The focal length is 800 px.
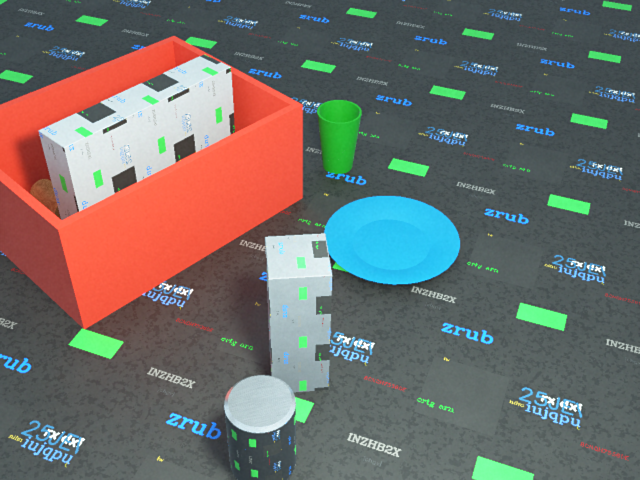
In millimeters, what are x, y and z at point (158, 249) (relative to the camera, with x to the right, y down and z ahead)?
(-217, 13, 1073)

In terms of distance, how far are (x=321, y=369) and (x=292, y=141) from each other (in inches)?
14.88

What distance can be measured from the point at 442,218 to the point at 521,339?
24.2 centimetres

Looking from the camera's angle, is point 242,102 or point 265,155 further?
point 242,102

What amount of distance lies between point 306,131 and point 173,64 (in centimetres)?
25.5

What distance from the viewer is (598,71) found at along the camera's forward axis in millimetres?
1584

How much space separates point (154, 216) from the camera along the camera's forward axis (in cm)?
103.7

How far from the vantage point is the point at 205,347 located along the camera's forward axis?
1021 mm

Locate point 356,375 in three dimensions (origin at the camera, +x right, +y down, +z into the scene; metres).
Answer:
(0.045, 0.168, 0.990)

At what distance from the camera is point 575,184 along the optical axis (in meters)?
1.298

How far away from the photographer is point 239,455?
0.834 metres

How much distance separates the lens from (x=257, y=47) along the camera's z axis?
164.0cm

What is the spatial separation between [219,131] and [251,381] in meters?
0.497

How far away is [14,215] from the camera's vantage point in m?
1.027

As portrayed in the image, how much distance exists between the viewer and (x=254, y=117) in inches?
48.40

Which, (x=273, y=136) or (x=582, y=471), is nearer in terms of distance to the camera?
(x=582, y=471)

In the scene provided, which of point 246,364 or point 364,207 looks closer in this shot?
point 246,364
